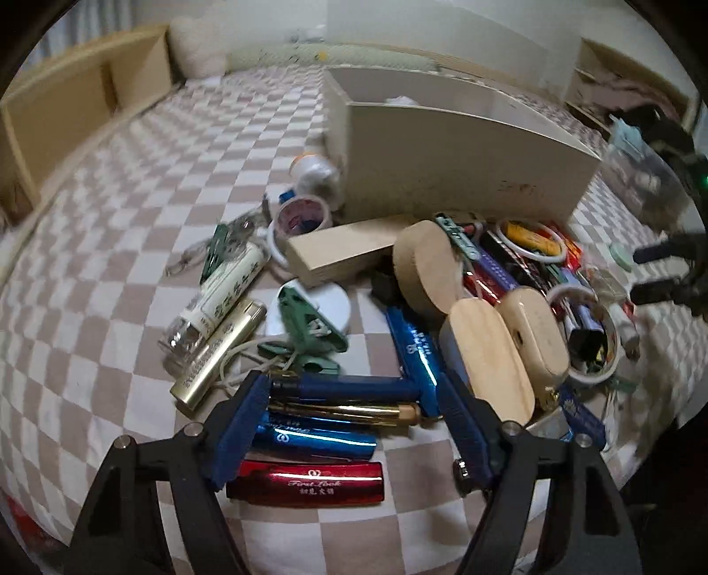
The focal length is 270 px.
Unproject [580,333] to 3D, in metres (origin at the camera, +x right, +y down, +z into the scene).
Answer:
(0.181, 0.024, 0.157)

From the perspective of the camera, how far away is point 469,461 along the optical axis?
0.231 feet

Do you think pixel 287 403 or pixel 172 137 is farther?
pixel 172 137

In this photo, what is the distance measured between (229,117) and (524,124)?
0.541m

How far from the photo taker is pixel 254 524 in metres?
0.096

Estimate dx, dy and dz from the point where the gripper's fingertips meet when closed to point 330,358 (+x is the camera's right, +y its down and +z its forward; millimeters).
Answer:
(-13, -1, 34)

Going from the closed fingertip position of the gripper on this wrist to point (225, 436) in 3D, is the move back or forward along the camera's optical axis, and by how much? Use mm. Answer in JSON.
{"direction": "back", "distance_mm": 66}

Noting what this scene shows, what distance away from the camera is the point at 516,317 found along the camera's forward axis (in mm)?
146

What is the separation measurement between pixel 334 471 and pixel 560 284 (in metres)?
0.218

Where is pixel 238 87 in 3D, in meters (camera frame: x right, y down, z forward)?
(-0.320, -0.610, 0.538)

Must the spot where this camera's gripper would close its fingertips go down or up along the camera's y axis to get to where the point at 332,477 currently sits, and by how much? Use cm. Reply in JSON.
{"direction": "down", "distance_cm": 5.0}

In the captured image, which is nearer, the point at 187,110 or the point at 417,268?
the point at 417,268

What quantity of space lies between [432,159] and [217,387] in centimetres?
22.6

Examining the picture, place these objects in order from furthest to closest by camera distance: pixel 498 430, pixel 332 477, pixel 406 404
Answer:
pixel 406 404, pixel 332 477, pixel 498 430

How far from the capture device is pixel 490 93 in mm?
327

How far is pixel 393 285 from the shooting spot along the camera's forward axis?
0.584 feet

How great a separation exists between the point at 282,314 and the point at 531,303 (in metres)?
0.155

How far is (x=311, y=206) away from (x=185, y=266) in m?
0.115

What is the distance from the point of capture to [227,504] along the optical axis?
10.1cm

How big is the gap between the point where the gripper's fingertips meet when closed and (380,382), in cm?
1.8

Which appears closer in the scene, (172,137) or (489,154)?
(489,154)

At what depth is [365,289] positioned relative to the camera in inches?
7.87

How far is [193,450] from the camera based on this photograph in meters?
0.057

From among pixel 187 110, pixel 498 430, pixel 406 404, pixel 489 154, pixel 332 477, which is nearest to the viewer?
pixel 498 430

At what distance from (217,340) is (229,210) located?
0.156 metres

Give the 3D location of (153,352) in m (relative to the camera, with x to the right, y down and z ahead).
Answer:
(-0.133, 0.033, 0.145)

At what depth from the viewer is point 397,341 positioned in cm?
17.0
